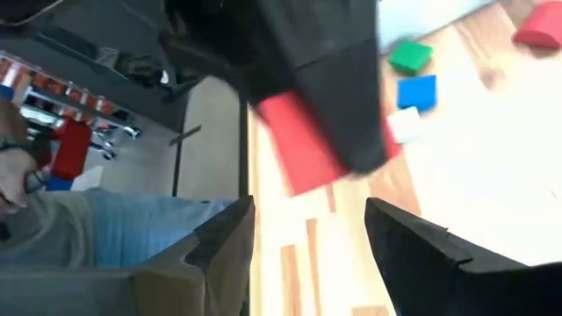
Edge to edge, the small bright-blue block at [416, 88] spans 3.7 centimetres.
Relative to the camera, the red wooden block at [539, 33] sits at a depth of 24.7 centimetres.
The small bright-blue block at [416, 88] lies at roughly 29.9 centimetres from the camera.
